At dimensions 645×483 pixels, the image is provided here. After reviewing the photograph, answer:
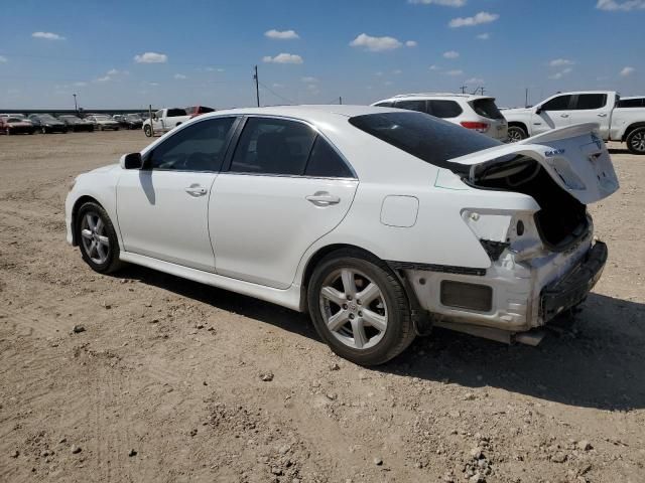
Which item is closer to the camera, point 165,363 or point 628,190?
point 165,363

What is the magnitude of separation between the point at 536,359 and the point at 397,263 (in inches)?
49.3

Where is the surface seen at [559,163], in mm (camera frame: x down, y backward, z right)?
(-425, -2883, 1290)

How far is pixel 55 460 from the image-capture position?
2.55 m

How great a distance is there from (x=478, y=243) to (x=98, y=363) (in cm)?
252

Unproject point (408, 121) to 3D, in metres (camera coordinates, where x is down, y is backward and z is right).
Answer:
(-0.85, -3.75, 0.61)

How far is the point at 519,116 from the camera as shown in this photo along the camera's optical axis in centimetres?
1631

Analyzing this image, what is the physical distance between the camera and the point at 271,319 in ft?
13.8

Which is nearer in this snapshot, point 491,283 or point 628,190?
point 491,283

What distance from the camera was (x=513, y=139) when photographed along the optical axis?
16562mm

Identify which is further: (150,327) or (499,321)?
(150,327)

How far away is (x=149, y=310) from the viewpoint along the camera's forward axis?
4391mm

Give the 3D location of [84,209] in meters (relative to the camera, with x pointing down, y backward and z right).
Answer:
(-0.31, -5.21, -2.34)

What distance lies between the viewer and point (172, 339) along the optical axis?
12.7ft

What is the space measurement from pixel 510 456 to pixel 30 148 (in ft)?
86.0

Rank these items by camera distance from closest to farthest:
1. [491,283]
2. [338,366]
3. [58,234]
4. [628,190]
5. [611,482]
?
[611,482] < [491,283] < [338,366] < [58,234] < [628,190]

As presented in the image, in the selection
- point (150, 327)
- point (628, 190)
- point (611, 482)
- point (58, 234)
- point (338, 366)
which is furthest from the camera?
point (628, 190)

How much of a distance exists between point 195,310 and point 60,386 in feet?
4.36

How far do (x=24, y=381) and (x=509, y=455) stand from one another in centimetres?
282

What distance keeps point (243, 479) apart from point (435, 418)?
1078mm

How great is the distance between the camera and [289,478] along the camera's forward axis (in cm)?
242

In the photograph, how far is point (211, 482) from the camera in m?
2.39

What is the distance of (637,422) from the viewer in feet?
9.09
